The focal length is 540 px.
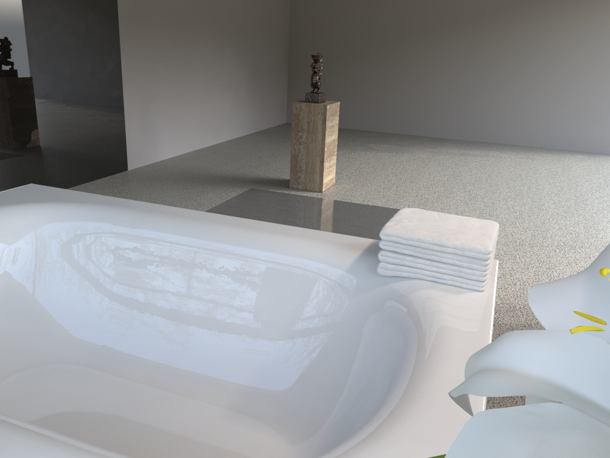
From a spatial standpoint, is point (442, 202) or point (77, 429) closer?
point (77, 429)

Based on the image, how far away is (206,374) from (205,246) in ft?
1.42

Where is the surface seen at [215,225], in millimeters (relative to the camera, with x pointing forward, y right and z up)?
(1932, -321, 14)

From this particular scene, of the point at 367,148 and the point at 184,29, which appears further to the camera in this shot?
the point at 367,148

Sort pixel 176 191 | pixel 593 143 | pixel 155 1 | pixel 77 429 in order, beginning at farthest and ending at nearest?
1. pixel 593 143
2. pixel 155 1
3. pixel 176 191
4. pixel 77 429

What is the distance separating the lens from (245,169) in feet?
16.4

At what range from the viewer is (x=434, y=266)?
153cm

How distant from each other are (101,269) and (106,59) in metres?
2.86

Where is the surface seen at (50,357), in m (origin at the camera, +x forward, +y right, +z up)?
(1.92, -0.90, -0.46)

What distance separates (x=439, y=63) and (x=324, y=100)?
11.0 feet

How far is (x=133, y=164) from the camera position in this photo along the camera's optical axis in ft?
15.8

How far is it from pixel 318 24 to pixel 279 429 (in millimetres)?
6755

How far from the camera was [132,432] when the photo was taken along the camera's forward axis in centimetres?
159

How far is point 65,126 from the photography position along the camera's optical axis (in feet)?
13.2

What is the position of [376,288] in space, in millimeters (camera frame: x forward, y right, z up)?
(1623, 217, -178)

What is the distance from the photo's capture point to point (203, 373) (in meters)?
1.80

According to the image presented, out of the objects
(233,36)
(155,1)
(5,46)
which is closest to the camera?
(5,46)

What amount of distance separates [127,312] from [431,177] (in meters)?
3.63

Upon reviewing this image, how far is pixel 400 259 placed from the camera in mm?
1562

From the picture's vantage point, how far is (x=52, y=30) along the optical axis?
3766 mm

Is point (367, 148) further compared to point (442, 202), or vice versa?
point (367, 148)

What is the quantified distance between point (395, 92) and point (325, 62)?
1088 millimetres

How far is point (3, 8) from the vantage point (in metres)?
3.38
